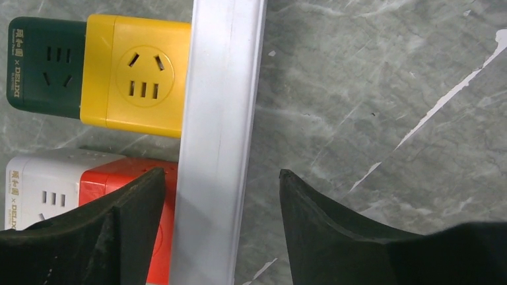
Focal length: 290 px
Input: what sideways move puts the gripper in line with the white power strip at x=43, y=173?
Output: 10.8 centimetres left.
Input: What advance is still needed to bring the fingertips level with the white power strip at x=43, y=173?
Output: 1.2 centimetres.
